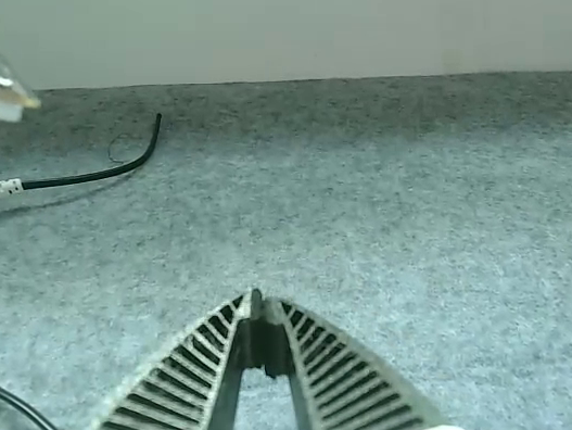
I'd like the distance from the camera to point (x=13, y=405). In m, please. Around 0.201m.
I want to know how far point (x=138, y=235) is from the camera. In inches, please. Around 11.4in.
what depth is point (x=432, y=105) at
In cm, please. Around 40.2cm.
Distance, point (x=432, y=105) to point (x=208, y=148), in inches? Around 7.4in.
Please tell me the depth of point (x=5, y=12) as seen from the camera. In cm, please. Around 37.8cm.
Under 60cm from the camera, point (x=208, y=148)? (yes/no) Yes.
